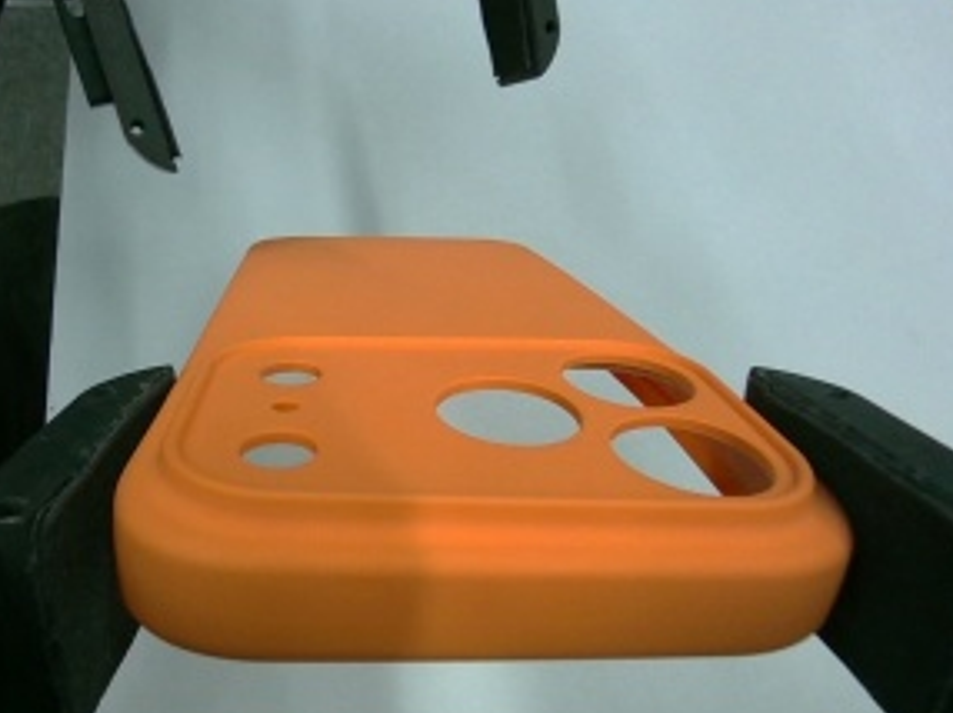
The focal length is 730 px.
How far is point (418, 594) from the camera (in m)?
0.06
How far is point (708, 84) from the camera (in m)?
0.36
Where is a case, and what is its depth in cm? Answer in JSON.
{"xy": [474, 464], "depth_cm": 7.0}
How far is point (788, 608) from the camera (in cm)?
6.7
